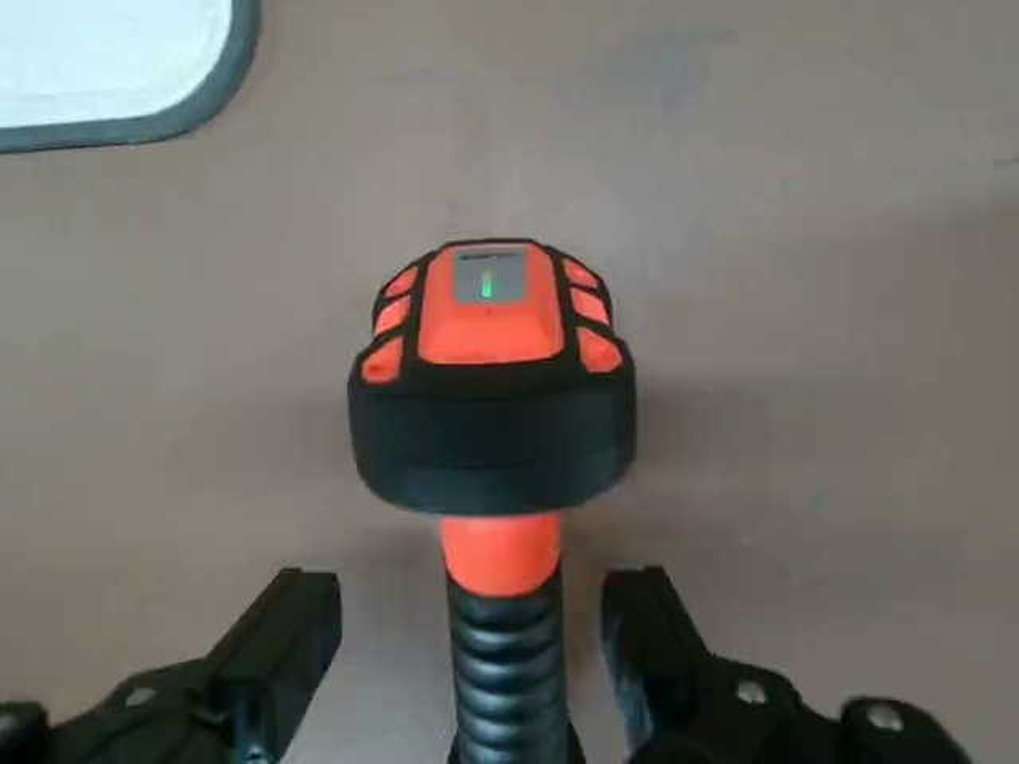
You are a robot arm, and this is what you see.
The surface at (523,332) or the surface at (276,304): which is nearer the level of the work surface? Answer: the surface at (276,304)
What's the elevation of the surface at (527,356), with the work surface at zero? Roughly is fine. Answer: 0.09 m
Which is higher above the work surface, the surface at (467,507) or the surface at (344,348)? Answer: the surface at (467,507)
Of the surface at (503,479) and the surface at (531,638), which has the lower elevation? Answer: the surface at (531,638)
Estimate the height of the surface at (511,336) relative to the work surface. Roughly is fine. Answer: 0.08 m
